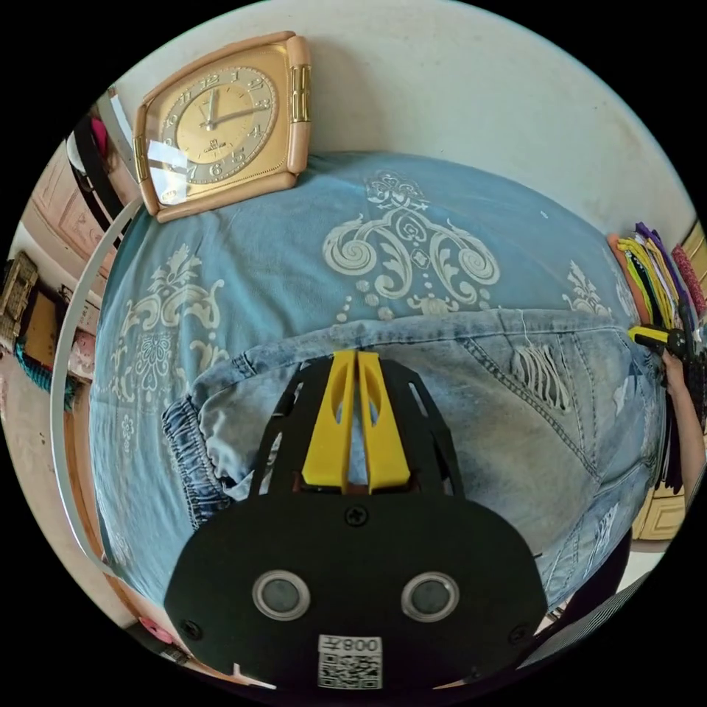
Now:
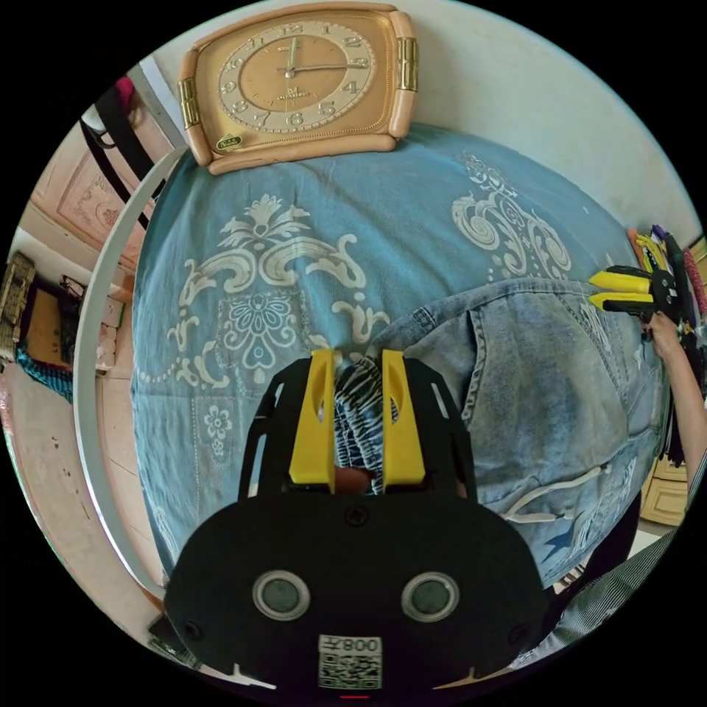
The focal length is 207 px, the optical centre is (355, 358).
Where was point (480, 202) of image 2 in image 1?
[368, 224]
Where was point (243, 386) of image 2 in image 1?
[140, 402]
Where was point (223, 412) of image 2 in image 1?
[130, 420]
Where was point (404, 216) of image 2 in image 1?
[270, 254]
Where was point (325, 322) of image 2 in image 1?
[185, 357]
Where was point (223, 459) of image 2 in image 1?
[129, 455]
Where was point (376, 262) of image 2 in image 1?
[231, 304]
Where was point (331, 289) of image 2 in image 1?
[194, 330]
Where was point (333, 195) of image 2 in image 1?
[223, 242]
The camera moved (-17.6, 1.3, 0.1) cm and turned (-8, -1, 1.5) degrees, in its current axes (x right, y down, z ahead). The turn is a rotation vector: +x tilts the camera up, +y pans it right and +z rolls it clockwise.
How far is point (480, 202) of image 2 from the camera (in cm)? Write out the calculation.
In image 1: (368, 224)
Lens distortion: too large to triangulate
Depth ≈ 22.8 cm
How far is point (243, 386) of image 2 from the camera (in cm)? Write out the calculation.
In image 1: (140, 402)
Lens distortion: too large to triangulate
Depth ≈ 19.8 cm
